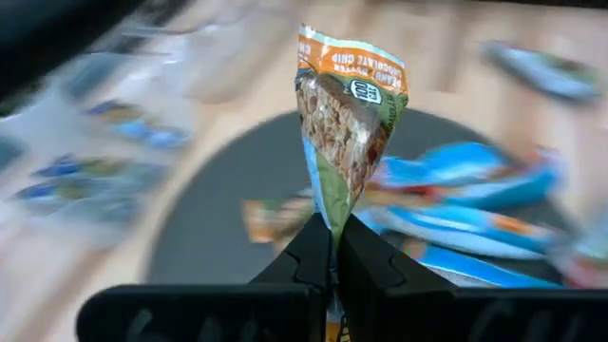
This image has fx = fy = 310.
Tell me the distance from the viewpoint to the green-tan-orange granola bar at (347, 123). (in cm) about 9.6cm
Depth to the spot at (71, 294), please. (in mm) about 276mm
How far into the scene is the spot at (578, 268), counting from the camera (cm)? about 21.7cm
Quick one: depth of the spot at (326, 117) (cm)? about 9.8cm
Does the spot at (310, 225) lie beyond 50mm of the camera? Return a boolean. true
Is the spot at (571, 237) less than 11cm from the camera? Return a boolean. false
